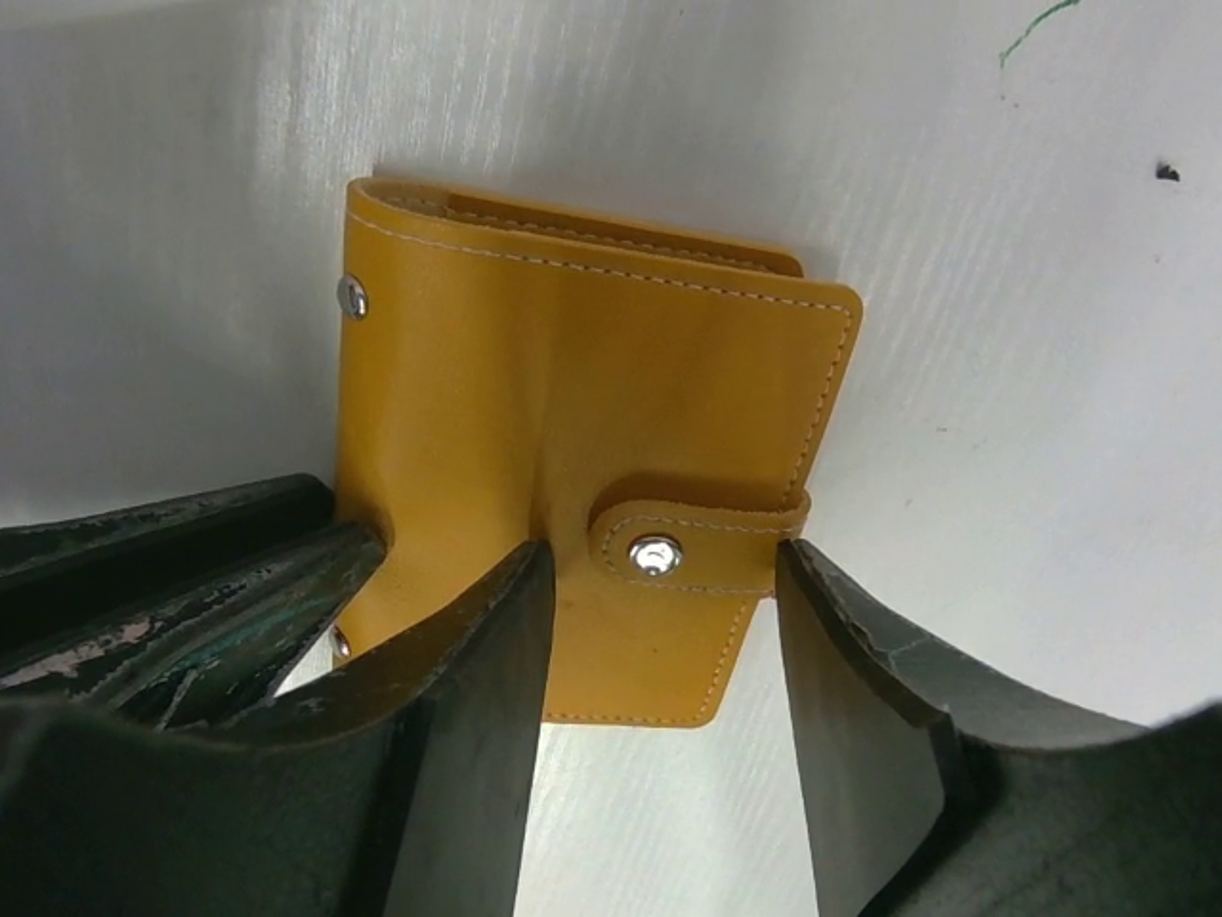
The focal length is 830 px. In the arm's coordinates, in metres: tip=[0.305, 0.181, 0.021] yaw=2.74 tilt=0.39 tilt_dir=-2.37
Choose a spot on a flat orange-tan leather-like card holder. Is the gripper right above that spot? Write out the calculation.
Flat orange-tan leather-like card holder: pixel (497, 363)
Going straight down, the gripper lands at: (662, 552)
Gap right in the image ≈ -0.025 m
Gap up in the image ≈ 0.038 m
Image right, in the arm's axes = (cos(yaw), sin(yaw)) = (cos(2.74), sin(2.74)) = (-0.920, 0.391)
Image up, in the arm's axes = (-sin(yaw), cos(yaw)) = (-0.391, -0.920)
Move = gap right × image right + gap up × image up = -0.025 × (-0.920, 0.391) + 0.038 × (-0.391, -0.920) = (0.008, -0.045) m
Target = tip + move = (0.305, 0.181) + (0.008, -0.045) = (0.313, 0.136) m
Length of the move = √(0.008² + (-0.045)²) = 0.046 m
Lined up (within 0.02 m)? 0.046 ≥ 0.02, so no
